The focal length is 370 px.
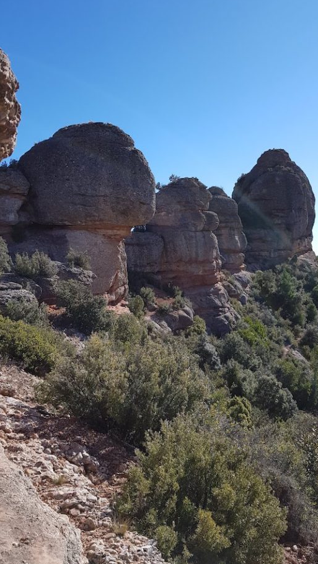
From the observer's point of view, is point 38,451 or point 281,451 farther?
point 281,451

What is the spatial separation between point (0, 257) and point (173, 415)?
8.68 m

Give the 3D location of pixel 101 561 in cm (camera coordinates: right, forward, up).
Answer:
(-44, 287, -214)

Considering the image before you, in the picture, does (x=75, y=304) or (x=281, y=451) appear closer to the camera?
(x=281, y=451)

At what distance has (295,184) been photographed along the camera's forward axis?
34575 mm

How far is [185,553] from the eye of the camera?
10.3 ft

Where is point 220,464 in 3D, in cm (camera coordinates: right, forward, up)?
(65, 398, -194)

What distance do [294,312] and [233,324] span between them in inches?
338

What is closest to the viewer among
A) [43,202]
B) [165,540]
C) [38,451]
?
[165,540]

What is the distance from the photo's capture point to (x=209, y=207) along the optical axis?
93.1ft

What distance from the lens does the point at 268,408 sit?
15038 millimetres

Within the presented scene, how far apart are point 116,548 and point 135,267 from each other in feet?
58.1

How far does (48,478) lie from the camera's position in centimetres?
358

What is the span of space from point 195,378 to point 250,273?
85.7 feet

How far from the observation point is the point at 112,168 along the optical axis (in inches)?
580

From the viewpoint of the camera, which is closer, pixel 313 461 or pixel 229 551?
pixel 229 551

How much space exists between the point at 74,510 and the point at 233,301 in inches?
868

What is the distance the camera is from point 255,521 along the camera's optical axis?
366 centimetres

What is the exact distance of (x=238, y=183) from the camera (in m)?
39.8

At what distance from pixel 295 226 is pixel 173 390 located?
1273 inches

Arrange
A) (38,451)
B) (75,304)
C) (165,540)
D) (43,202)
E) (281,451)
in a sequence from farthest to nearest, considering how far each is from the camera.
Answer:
(43,202)
(75,304)
(281,451)
(38,451)
(165,540)

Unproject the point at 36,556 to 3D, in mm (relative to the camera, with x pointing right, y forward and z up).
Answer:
(-810, 2482, -1819)

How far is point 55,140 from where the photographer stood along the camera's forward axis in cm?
1465
